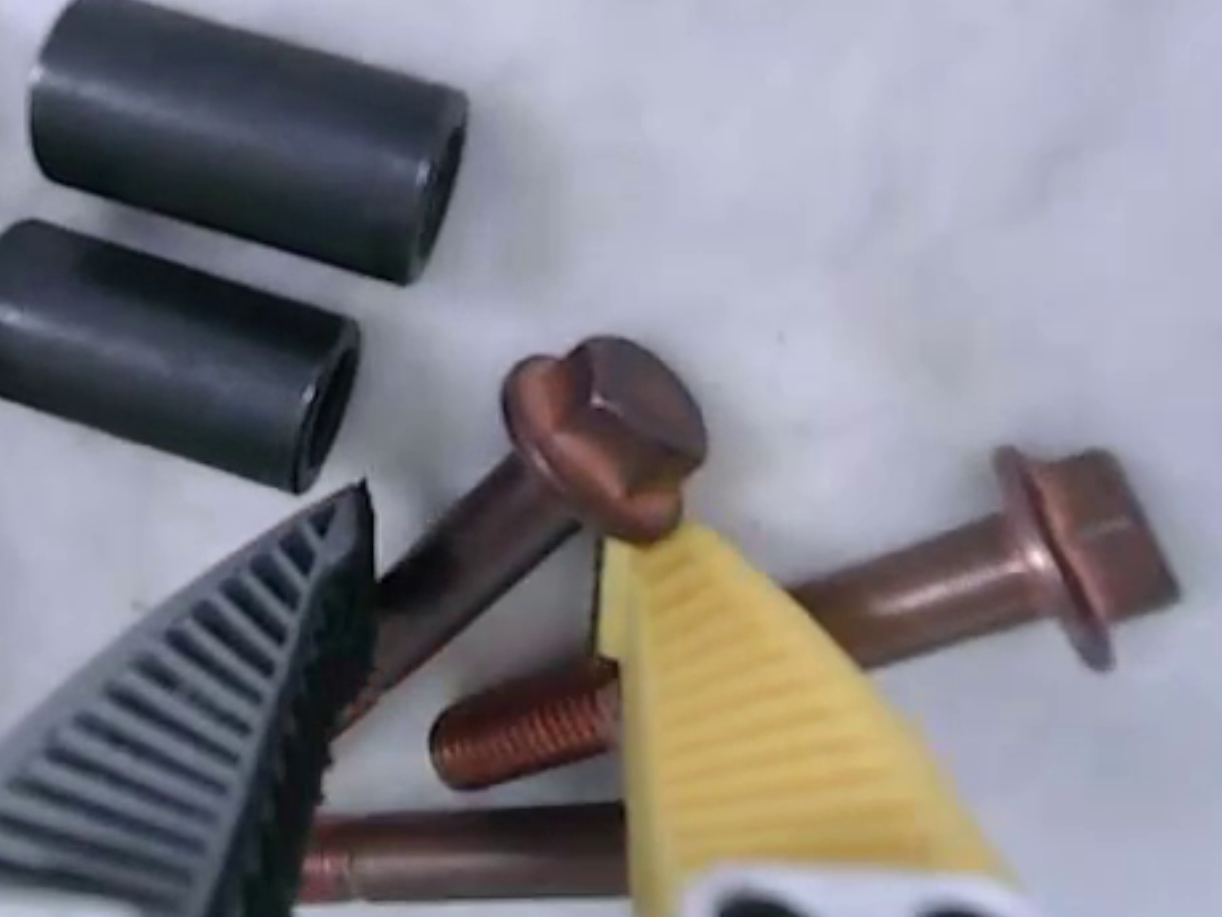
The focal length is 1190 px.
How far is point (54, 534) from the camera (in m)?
0.17
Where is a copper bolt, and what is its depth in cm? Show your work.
Position in the image: (467, 854)
Endpoints: (461, 812), (464, 900)
Span in pixels = √((464 − 461)² + (900 − 812)²) = 88 px
Real span ≈ 1.2 cm
Depth = focal length × real span / span in pixels = 1190 × 1.2 / 88 = 16.2 cm
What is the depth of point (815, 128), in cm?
13.0
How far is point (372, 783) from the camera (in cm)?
17.5
